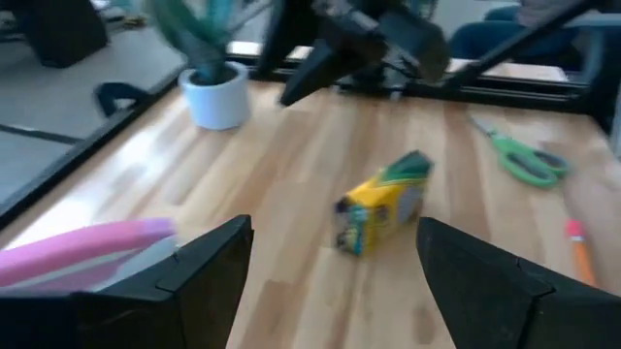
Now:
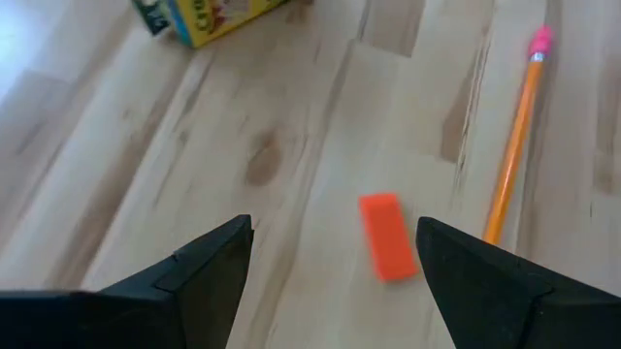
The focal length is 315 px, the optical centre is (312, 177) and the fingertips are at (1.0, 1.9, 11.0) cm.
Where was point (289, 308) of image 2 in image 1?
out of view
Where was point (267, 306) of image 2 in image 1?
out of view
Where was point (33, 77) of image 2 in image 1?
[271, 283]
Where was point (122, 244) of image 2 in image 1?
out of view
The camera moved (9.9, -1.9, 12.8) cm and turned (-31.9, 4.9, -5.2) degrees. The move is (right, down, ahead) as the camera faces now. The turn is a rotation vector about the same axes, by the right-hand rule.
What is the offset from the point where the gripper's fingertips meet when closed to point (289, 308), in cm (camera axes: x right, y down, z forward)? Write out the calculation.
In image 1: out of view, so can't triangulate
Estimated depth ≈ 16.9 cm
Right of the camera = (x - centre x) · depth / focal length = (289 - 312) · 16.9 / 315 = -1.2 cm
Down from the camera = (y - centre y) · depth / focal length = (308 - 177) · 16.9 / 315 = 7.0 cm
Offset = (right, down, depth) - fingertips = (-1.2, 7.0, 16.9) - (1.0, 1.9, 11.0) = (-2.2, 5.1, 5.9) cm
Between the fingers? no
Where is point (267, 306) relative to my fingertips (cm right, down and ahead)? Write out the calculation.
In image 1: out of view, so can't triangulate
Estimated depth ≈ 16.8 cm
Right of the camera = (x - centre x) · depth / focal length = (267 - 312) · 16.8 / 315 = -2.4 cm
Down from the camera = (y - centre y) · depth / focal length = (306 - 177) · 16.8 / 315 = 6.9 cm
Offset = (right, down, depth) - fingertips = (-2.4, 6.9, 16.8) - (1.0, 1.9, 11.0) = (-3.4, 5.0, 5.8) cm
Between the fingers? no
